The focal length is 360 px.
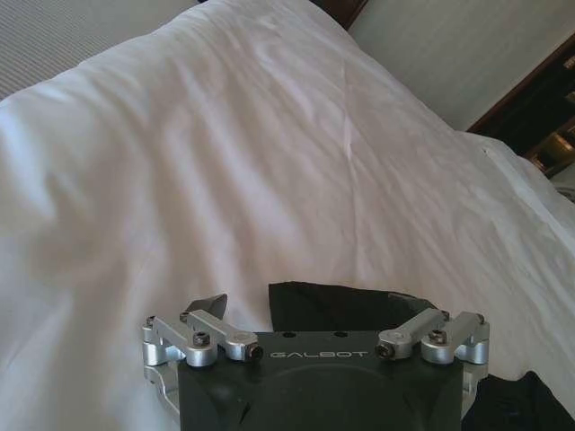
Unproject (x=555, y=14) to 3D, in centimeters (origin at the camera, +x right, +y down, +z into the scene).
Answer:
(210.7, -163.0, 279.4)

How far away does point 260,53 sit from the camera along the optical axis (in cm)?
59.7

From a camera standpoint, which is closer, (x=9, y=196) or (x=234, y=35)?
(x=9, y=196)

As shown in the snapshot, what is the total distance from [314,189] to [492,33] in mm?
3391

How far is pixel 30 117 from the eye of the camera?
0.235m

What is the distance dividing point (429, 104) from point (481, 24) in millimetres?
717

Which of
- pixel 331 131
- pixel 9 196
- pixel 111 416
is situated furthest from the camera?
pixel 331 131

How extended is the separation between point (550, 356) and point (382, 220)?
0.318 meters

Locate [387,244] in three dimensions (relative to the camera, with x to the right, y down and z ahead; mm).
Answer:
(101, 25, 363)

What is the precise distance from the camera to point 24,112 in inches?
9.36

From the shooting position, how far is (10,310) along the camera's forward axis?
0.487ft

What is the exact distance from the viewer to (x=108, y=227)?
0.206m

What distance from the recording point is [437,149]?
84.8 centimetres

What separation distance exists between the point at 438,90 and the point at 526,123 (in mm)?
790

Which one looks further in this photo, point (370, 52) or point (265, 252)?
point (370, 52)

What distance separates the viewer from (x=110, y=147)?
25.0 centimetres

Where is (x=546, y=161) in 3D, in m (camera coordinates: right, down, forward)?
(1.579, -0.364, 2.157)

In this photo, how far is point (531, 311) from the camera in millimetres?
531

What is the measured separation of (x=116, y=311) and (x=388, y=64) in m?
3.402

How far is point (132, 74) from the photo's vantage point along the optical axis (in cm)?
32.4

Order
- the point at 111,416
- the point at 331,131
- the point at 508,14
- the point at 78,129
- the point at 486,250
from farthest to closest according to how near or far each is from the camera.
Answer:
the point at 508,14 → the point at 486,250 → the point at 331,131 → the point at 78,129 → the point at 111,416

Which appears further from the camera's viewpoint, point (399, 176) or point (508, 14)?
point (508, 14)

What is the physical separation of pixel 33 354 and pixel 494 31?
3663mm
